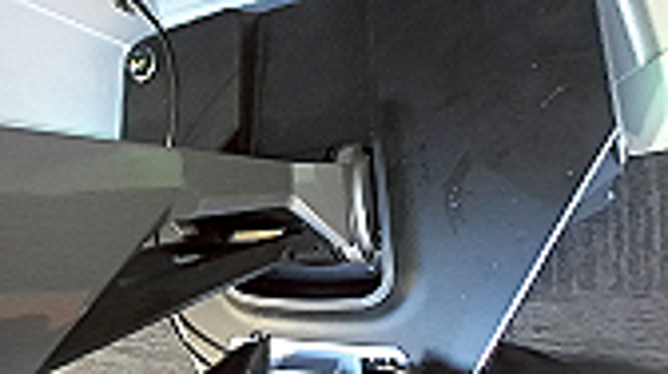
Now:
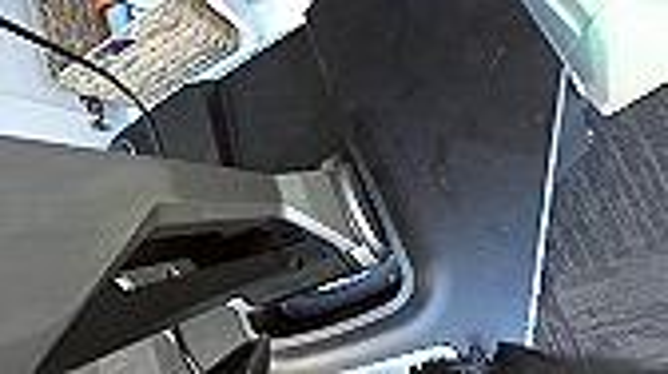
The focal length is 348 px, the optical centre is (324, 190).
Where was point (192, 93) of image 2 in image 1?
[230, 20]
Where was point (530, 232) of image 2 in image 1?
[517, 277]
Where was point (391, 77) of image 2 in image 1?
[438, 77]
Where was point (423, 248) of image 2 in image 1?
[410, 259]
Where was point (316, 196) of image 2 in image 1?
[325, 191]
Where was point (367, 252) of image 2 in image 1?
[357, 252]
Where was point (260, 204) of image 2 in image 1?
[270, 196]
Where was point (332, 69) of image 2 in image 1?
[380, 46]
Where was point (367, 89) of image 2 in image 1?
[410, 81]
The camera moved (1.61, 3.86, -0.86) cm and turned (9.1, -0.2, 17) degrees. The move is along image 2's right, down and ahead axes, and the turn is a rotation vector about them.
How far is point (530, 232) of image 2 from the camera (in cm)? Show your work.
Same point in image 1: (517, 277)
Lens distortion: small
Corrected for the turn = (517, 277) rotated by (-9.1, 0.2, -17) degrees = (552, 273)
Parallax in y = 273 − 232 = 41 px
Pixels from centre = 273 − 190 = 83 px
Depth = (focal length × move down − pixels from centre × move ahead) / parallax = (348 × 3.86 − 83 × (-0.86)) / 41 = (1343.28 − (-71.38)) / 41 = 1414.66 / 41 = 34.5 cm
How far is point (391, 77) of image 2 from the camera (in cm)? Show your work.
Same point in image 1: (438, 77)
Lens distortion: small
Corrected for the turn = (438, 77) rotated by (-9.1, 0.2, -17) degrees = (406, 108)
Parallax in y = 108 − 77 = 31 px
Pixels from centre = 108 − 190 = -82 px
Depth = (focal length × move down − pixels from centre × move ahead) / parallax = (348 × 3.86 − (-82) × (-0.86)) / 31 = (1343.28 − 70.52) / 31 = 1272.76 / 31 = 41.1 cm
